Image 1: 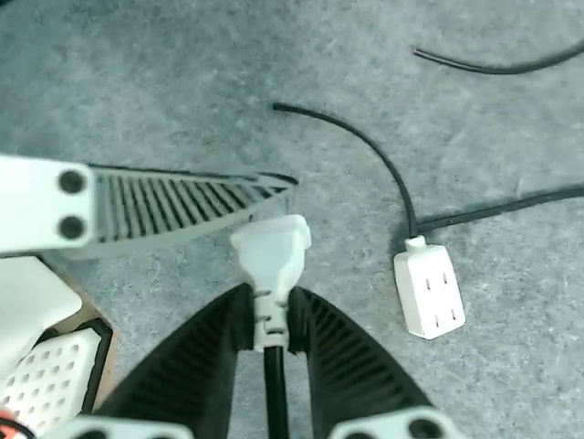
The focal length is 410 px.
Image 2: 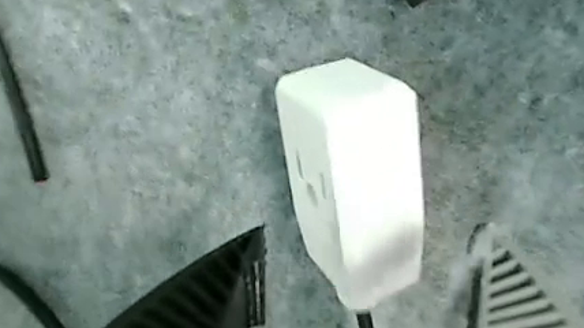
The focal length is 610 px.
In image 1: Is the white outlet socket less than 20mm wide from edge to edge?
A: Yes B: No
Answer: B
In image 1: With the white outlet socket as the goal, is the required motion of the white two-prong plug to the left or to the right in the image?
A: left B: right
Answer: B
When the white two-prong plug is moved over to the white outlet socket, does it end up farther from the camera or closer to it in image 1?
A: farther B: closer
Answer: A
